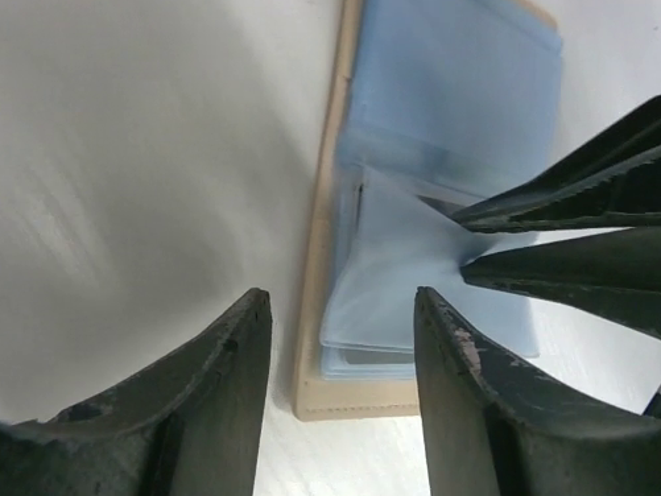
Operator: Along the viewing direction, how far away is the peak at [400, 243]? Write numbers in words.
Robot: Seven inches.
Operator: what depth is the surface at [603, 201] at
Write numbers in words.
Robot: Five inches.
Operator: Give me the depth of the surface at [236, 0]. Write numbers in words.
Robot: Six inches.
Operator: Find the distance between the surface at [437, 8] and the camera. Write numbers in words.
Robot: Eight inches.
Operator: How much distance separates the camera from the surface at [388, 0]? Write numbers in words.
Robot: Seven inches.
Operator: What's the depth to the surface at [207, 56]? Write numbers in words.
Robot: Six inches.
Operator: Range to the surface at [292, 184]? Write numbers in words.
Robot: Seven inches.
